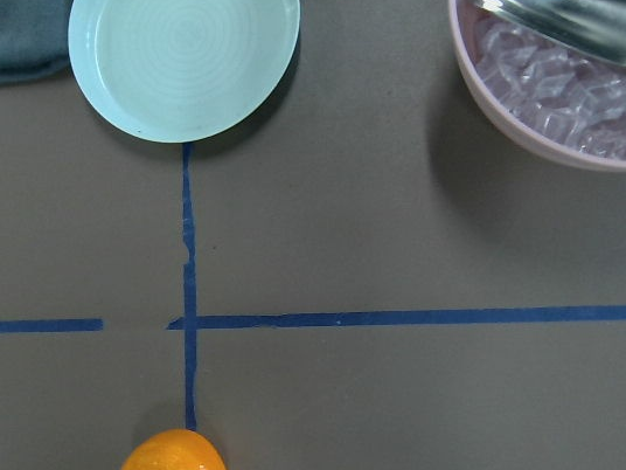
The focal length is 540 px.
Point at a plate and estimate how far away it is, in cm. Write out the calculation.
Pixel: (175, 61)
Opposite edges: (71, 63), (287, 63)
Size in the image = 287 − 71 = 216 px
Physical size ≈ 17.6 cm
Distance = focal length × physical size / size in the image = 540 × 17.6 / 216 = 44.0 cm
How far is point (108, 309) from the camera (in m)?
0.432
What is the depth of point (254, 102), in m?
0.414
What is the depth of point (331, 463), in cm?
39.3
